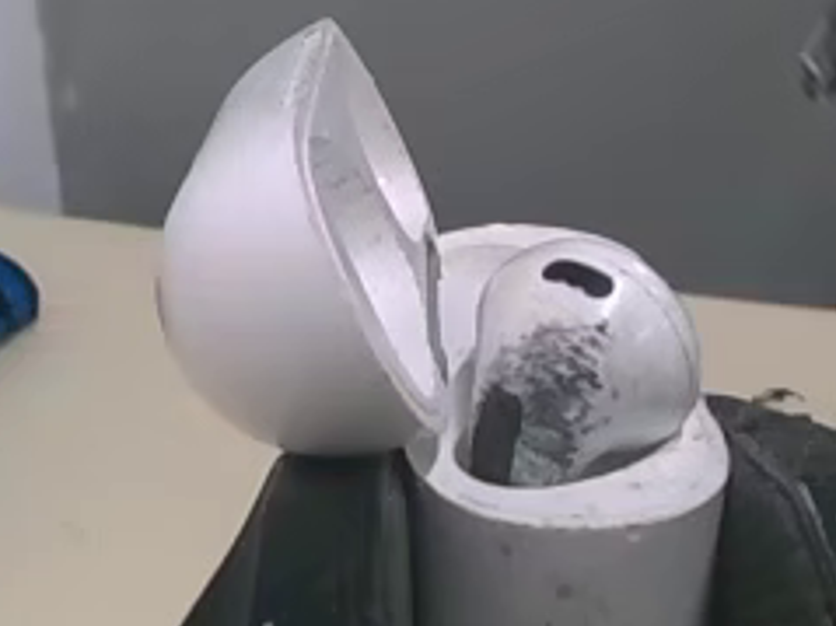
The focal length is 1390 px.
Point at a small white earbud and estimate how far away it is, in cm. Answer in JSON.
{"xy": [589, 351], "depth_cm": 8.4}
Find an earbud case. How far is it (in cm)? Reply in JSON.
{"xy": [316, 306], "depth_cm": 7.7}
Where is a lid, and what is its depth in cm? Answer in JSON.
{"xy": [299, 229], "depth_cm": 7.7}
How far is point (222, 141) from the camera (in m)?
0.084
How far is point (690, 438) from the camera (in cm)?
8.4
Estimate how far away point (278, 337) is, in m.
0.078
